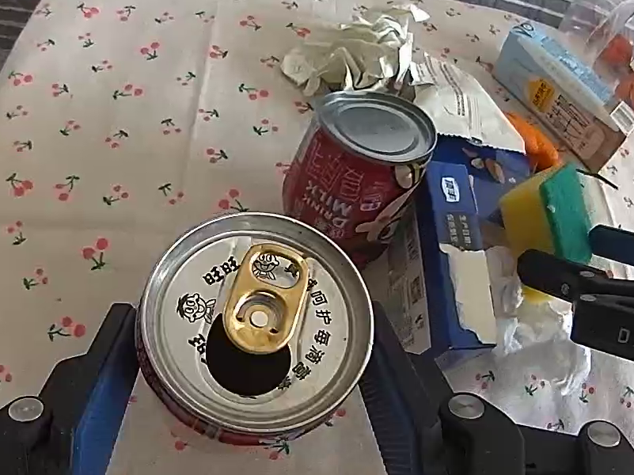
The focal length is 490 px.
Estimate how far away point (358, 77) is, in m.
0.29
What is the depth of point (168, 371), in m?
0.09
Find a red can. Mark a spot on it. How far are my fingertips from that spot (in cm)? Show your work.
Where the fingertips would meet: pixel (249, 318), depth: about 13.1 cm
Red can: pixel (353, 175), depth: about 18.7 cm
Forward = object depth - fingertip depth = 18.7 - 13.1 = 5.6 cm
Right of the fingertips: about 4.0 cm
Down from the fingertips: about -4.1 cm
Total distance = sqrt(forward^2 + right^2 + down^2) = sqrt(5.6^2 + 4.0^2 + (-4.1)^2) = 8.0 cm
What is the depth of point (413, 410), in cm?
7.6
